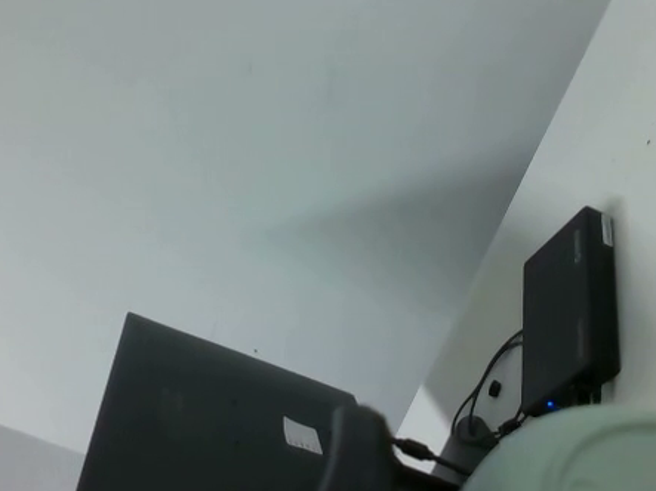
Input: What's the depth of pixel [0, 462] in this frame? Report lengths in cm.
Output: 226.0 cm
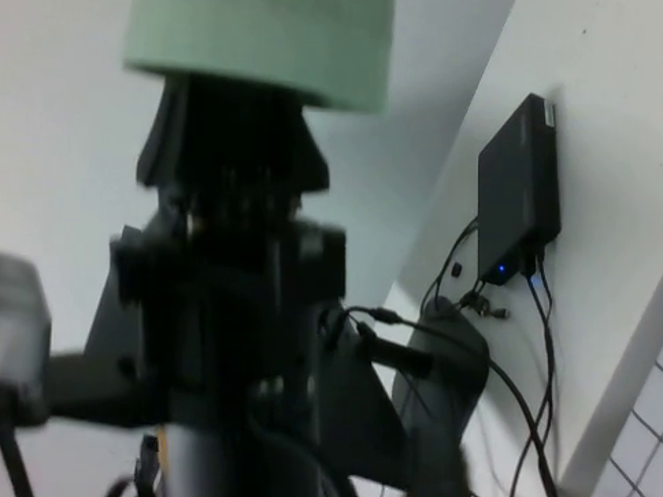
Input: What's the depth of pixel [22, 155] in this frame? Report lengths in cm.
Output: 126.0 cm
